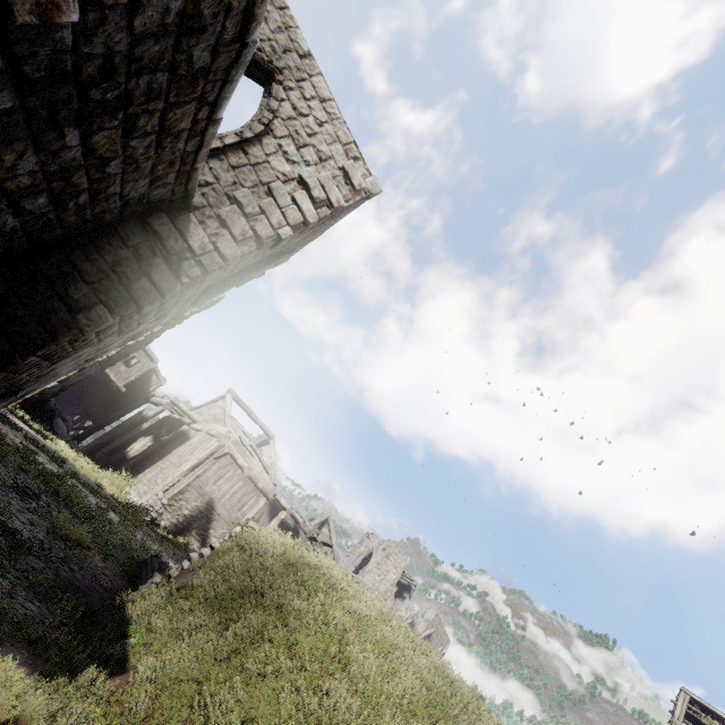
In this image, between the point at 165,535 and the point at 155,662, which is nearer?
the point at 155,662

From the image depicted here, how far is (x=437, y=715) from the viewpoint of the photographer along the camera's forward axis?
14.8ft

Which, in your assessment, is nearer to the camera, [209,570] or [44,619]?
[44,619]

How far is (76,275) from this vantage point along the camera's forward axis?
565 cm

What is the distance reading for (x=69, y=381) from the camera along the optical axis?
17.0m

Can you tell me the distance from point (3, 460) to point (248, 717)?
986 cm

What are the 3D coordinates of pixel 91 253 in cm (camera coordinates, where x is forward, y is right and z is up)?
(578, -432, 174)

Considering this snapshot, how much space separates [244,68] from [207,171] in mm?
3397

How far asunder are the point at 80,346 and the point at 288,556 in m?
5.91

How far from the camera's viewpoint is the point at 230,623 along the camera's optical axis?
556 cm

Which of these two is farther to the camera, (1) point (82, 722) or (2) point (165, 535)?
(2) point (165, 535)

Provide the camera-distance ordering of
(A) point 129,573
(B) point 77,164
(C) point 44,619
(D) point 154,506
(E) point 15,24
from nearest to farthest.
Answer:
(E) point 15,24 → (B) point 77,164 → (C) point 44,619 → (A) point 129,573 → (D) point 154,506

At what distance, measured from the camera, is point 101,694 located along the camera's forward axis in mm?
4180

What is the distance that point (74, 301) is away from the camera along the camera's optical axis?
5.62m

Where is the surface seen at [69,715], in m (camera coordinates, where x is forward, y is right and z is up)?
(3.11, -2.51, -3.03)

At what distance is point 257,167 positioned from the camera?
745 cm

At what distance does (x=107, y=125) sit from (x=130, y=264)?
2870 millimetres

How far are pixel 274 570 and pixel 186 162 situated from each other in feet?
22.9

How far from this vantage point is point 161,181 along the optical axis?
5410 mm

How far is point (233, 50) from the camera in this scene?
3.61 meters

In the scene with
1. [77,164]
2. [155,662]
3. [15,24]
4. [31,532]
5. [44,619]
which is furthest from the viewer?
[31,532]

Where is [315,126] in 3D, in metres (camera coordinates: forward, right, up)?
(8.30, -1.08, 5.41)

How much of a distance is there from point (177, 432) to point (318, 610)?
2074 centimetres
